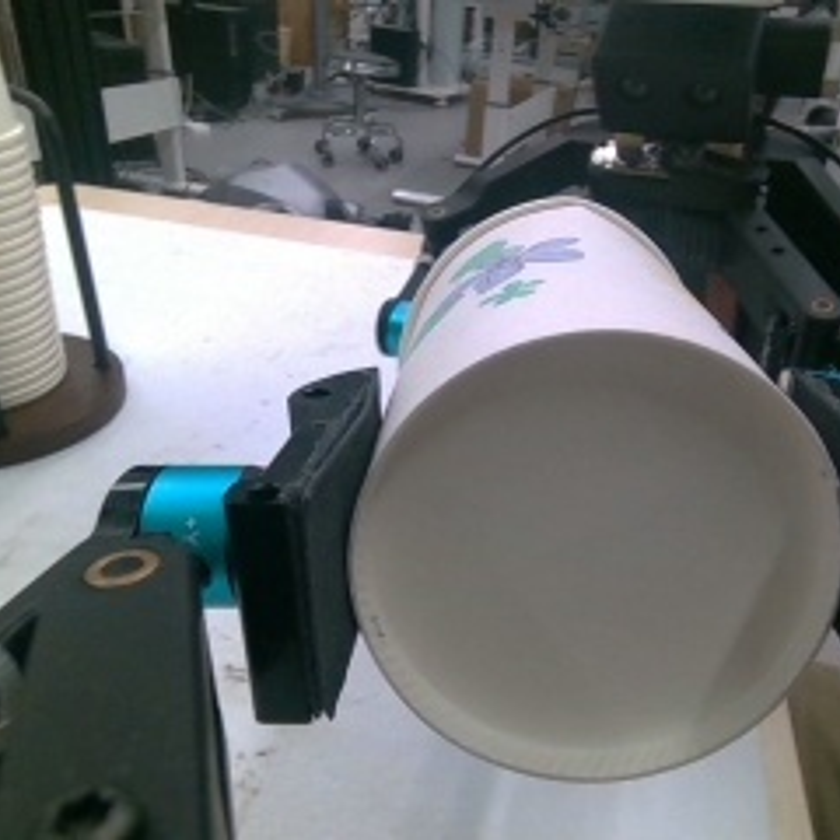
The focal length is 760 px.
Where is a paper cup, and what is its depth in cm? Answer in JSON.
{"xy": [600, 533], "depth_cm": 8.2}
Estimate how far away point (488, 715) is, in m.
0.09
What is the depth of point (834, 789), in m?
0.31
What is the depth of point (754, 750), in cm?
22.8
